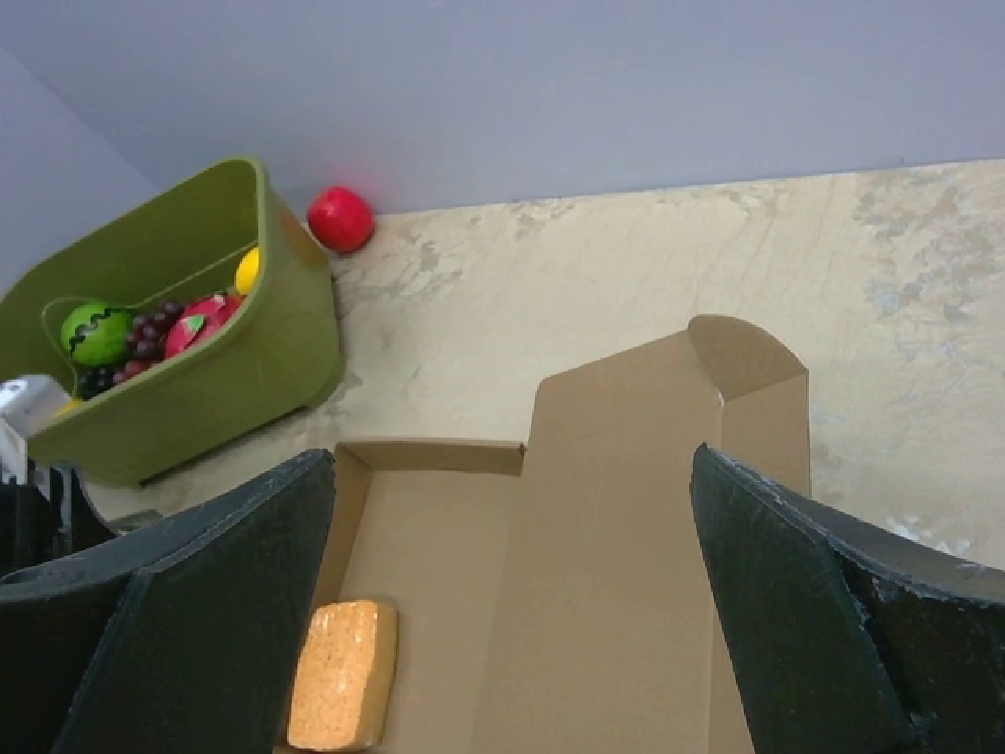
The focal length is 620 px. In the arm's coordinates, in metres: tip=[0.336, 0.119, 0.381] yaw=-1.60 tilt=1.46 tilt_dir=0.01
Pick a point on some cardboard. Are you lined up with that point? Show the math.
Cardboard: at (542, 569)
Spot straight below the gripper: (666, 639)
Offset right in the image: about -0.084 m
Offset up in the image: about 0.060 m
Image right, in the arm's axes = (cos(yaw), sin(yaw)) = (cos(-1.60), sin(-1.60)) = (-0.029, -1.000)
Image up, in the arm's axes = (-sin(yaw), cos(yaw)) = (1.000, -0.029)
Move = offset right * image right + offset up * image up = -0.084 * (-0.029, -1.000) + 0.060 * (1.000, -0.029) = (0.062, 0.082) m
New position = tip + move = (0.336, 0.119) + (0.062, 0.082) = (0.398, 0.201) m
Length of the move = sqrt(0.062^2 + 0.082^2) = 0.103 m
Lined up (within 0.02 m)? 0.103 >= 0.02, so no
